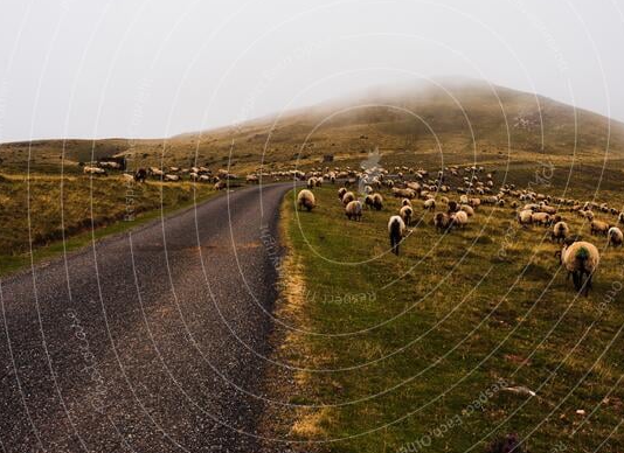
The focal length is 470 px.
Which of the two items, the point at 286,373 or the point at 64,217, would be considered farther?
the point at 64,217

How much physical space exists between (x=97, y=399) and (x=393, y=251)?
1594cm

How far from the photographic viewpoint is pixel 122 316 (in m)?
13.6

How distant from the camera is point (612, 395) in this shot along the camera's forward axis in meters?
9.29

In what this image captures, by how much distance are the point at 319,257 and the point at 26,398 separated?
1348 centimetres

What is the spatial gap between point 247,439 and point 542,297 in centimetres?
1240

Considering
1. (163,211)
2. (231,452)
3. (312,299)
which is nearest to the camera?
(231,452)

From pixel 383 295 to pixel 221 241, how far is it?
11870 mm

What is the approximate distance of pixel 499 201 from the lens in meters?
47.4

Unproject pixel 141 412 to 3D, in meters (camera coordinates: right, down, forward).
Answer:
(-2.84, 3.17, 8.57)

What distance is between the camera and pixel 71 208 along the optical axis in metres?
32.5

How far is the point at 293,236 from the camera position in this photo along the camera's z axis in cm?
2647

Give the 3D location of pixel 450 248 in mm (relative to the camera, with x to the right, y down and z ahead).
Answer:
(7197, 1134, 23848)

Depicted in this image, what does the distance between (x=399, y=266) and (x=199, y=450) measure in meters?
13.8

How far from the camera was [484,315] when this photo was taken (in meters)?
14.1

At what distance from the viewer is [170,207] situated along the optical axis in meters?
43.4

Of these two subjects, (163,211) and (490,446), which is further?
(163,211)

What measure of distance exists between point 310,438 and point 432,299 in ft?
29.2

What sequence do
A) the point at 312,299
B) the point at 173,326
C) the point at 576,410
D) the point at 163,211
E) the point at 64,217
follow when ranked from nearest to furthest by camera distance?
the point at 576,410
the point at 173,326
the point at 312,299
the point at 64,217
the point at 163,211

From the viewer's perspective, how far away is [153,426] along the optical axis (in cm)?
820

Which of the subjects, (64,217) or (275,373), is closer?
(275,373)

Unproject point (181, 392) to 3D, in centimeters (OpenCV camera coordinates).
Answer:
(-238, 311, 931)

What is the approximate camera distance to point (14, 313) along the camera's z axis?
45.7 ft
